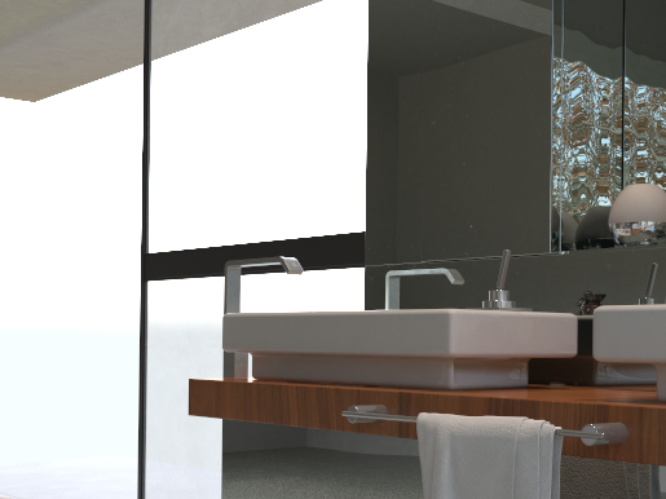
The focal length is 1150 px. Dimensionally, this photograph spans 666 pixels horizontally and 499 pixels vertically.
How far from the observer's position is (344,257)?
10.00 ft

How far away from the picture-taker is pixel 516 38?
2.47 m

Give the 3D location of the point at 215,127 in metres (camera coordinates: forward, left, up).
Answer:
(6.20, 0.62, 0.64)

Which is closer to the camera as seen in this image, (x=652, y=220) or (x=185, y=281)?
(x=652, y=220)

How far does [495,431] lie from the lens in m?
1.72

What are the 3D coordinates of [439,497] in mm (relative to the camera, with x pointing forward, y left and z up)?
(1780, -167, -390)

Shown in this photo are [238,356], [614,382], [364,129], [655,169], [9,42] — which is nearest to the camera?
[614,382]

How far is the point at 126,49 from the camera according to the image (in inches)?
243

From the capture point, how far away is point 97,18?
5.60 m

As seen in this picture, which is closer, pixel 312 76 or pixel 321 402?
pixel 321 402

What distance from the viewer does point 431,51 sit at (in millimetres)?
2682

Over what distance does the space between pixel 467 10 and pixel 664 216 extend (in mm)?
680

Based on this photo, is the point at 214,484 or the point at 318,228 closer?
the point at 318,228

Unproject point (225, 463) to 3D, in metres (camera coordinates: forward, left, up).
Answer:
(2.54, 0.24, -0.48)

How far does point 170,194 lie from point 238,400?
13.5 feet

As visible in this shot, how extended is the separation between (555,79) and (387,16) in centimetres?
60

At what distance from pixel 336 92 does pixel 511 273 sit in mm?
3225

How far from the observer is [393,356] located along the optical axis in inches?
84.4

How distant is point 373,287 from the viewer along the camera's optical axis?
111 inches

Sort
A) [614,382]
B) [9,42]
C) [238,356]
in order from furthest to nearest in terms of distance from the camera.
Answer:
[9,42], [238,356], [614,382]

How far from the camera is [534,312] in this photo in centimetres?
216

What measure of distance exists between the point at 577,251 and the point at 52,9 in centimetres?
378

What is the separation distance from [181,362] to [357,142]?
1.64 m
